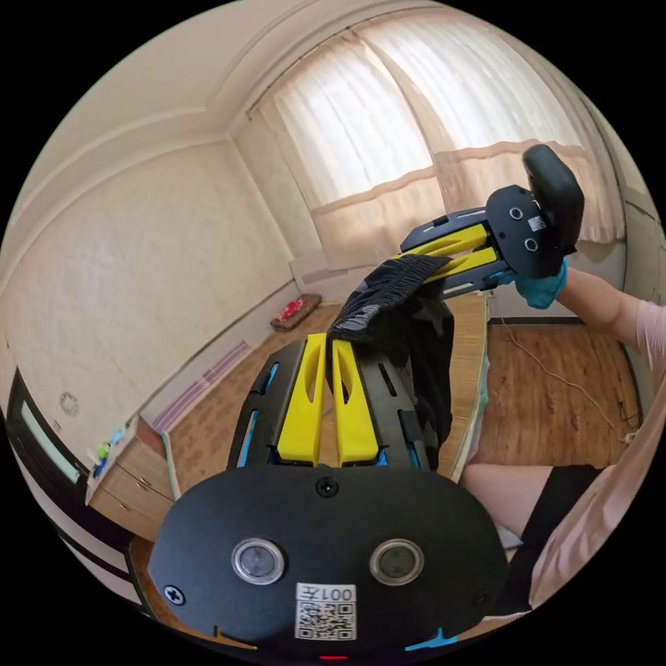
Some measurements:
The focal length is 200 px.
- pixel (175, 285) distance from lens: 1.322m
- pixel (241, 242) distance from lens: 1.733m
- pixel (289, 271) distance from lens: 2.175m
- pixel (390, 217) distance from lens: 1.252m
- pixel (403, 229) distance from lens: 1.255m
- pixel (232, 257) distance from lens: 1.681m
